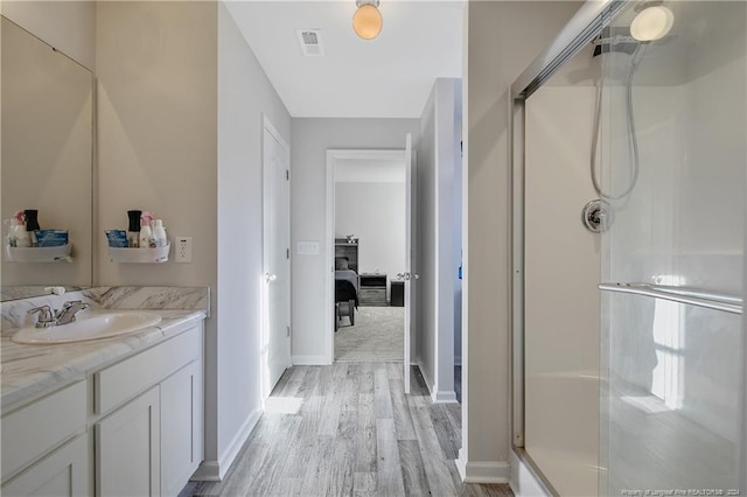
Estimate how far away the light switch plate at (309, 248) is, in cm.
347.3
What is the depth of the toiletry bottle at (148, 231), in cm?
163.5
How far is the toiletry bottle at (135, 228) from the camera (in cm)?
166.1
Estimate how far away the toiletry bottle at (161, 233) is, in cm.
166.4
